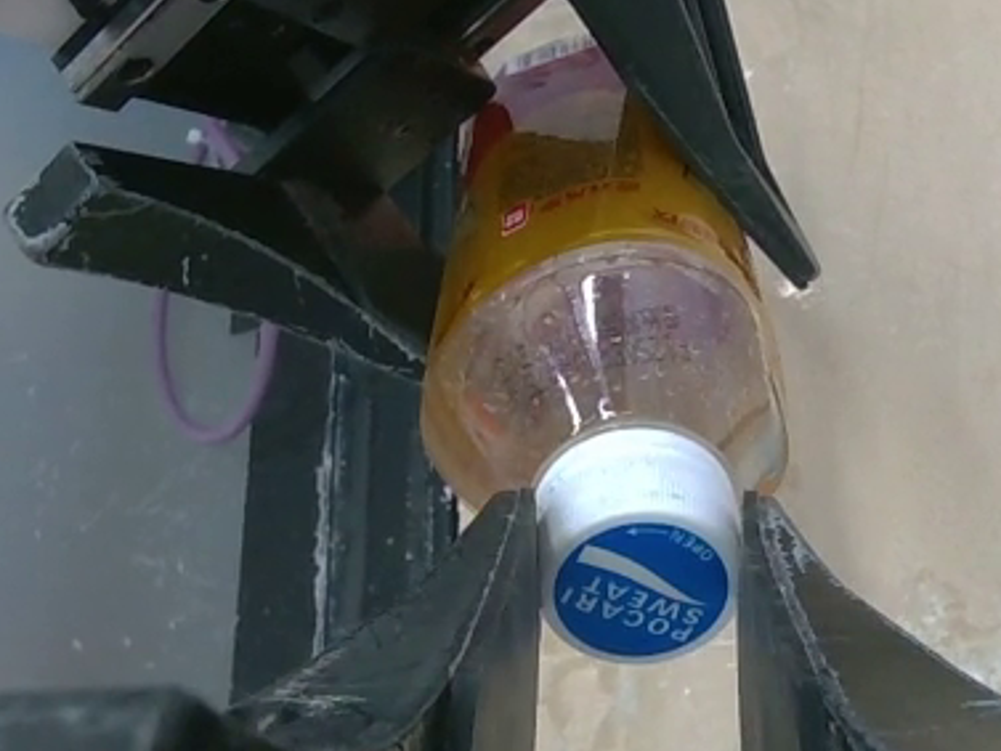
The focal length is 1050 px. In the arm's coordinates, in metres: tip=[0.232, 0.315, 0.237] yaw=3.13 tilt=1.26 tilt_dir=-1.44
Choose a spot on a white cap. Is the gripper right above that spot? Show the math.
White cap: pixel (641, 537)
Where the gripper would land: (643, 518)
Gap right in the image ≈ 0.003 m
Gap up in the image ≈ -0.005 m
Image right, in the arm's axes = (cos(yaw), sin(yaw)) = (cos(3.13), sin(3.13)) = (-1.000, 0.012)
Image up, in the arm's axes = (-sin(yaw), cos(yaw)) = (-0.012, -1.000)
Move = gap right · image right + gap up · image up = 0.003 · (-1.000, 0.012) + (-0.005) · (-0.012, -1.000) = (-0.003, 0.005) m
Goal = tip + move = (0.232, 0.315) + (-0.003, 0.005) = (0.229, 0.320) m
Length of the move = √((-0.003)² + 0.005²) = 0.006 m
Lined up (within 0.02 m)? 0.006 < 0.02, so yes
